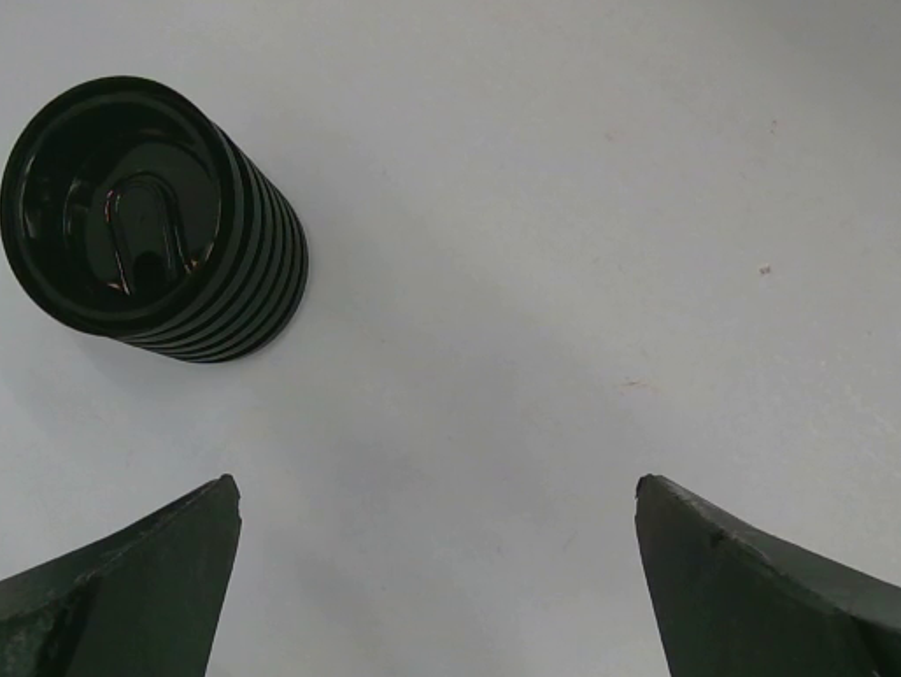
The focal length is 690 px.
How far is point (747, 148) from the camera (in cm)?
28.4
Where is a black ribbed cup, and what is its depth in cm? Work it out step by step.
Position in the image: (146, 234)
Opposite edges: (58, 318), (238, 148)
Size in the image = sqrt((238 - 58)^2 + (318 - 148)^2) = 248 px
Actual size: about 8.9 cm
Distance = focal length * actual size / size in the image = 690 * 8.9 / 248 = 24.8 cm
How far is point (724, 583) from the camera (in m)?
0.10
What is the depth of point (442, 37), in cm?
31.2
